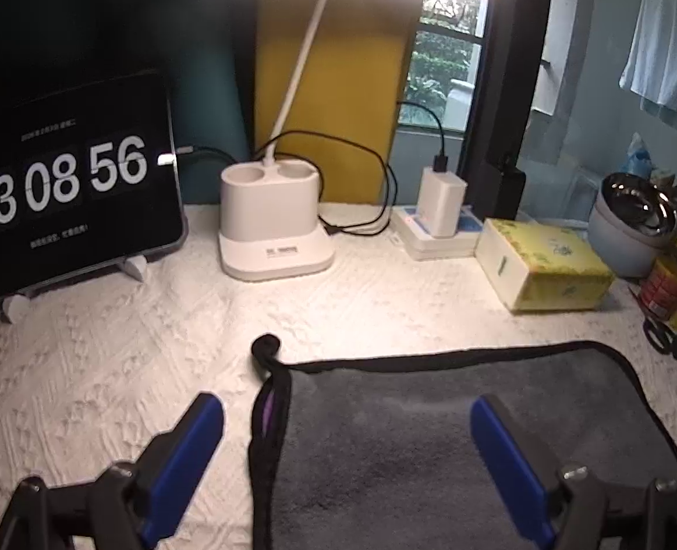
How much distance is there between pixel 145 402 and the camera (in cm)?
18.9

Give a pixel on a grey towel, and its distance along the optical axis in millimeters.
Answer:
[440, 464], 163 millimeters

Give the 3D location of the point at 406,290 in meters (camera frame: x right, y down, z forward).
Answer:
(0.059, 0.013, 0.307)

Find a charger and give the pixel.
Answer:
(440,208)

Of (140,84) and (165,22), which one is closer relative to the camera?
(165,22)

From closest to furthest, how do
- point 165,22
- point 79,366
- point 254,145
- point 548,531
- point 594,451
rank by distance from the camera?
point 548,531, point 594,451, point 79,366, point 165,22, point 254,145

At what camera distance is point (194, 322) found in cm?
25.0

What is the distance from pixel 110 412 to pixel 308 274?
19.8cm

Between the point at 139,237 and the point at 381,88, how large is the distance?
257mm

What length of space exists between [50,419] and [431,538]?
0.784 feet

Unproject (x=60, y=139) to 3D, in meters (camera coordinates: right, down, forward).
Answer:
(-0.255, -0.132, 0.238)

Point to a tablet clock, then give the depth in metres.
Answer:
[61,191], 0.246 metres

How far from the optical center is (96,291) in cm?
26.4

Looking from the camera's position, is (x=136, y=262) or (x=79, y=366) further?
(x=136, y=262)

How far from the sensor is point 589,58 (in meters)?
1.507

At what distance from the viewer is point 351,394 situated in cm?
19.7

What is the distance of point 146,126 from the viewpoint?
0.918 feet

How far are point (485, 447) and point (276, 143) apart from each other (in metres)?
0.306

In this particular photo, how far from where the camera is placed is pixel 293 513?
13.7 cm

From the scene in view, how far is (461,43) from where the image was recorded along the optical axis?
1828mm
